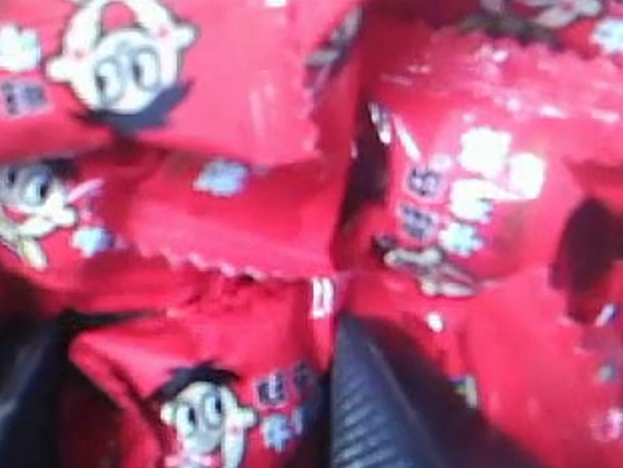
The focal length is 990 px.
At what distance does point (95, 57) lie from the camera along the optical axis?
80 millimetres

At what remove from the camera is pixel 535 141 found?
0.097m

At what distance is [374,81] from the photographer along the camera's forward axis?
9.9cm

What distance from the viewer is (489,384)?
102 mm

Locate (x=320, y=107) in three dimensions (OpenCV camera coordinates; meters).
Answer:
(0.001, -0.011, 0.090)

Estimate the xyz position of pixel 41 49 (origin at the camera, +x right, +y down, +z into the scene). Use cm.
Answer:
(-2.2, -1.5, 8.0)

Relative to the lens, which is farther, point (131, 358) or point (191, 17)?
point (131, 358)

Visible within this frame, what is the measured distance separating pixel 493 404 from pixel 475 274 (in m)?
0.013

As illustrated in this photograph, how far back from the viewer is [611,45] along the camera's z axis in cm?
9.8

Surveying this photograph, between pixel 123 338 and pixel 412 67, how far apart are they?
42mm

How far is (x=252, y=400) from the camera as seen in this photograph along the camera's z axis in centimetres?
10.7

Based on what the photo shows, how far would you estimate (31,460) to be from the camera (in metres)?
0.101

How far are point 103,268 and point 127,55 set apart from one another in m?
0.029

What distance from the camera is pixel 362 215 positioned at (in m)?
0.104

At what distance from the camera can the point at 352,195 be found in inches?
4.05

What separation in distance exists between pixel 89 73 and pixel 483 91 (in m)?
0.039

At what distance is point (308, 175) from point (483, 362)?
0.026 metres

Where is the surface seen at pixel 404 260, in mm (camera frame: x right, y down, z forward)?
(9, 3, 104)

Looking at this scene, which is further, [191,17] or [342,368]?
[342,368]
